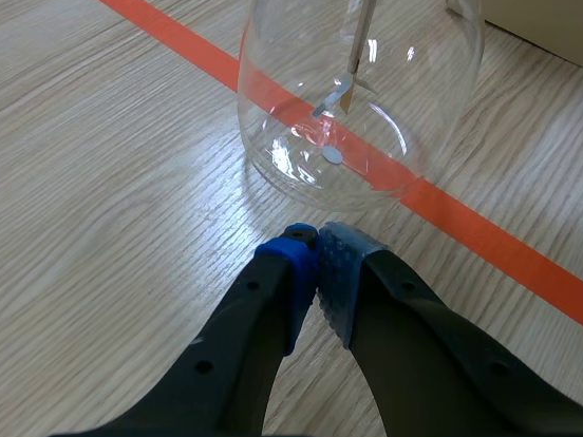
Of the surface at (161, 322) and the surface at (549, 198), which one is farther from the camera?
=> The surface at (549, 198).
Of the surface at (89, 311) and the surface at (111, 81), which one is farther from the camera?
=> The surface at (111, 81).
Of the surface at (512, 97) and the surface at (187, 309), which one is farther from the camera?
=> The surface at (512, 97).
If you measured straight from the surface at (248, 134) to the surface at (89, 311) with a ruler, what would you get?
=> 3.8 inches.
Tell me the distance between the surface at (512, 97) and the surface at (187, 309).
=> 8.4 inches.
